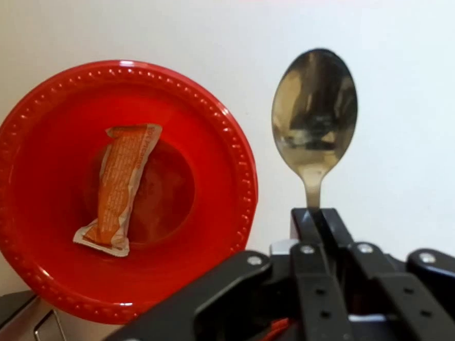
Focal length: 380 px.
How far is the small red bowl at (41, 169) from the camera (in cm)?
20.7
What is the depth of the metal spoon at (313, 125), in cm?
17.2
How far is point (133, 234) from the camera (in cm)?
26.0
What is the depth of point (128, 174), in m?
0.24
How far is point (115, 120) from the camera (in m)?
0.23
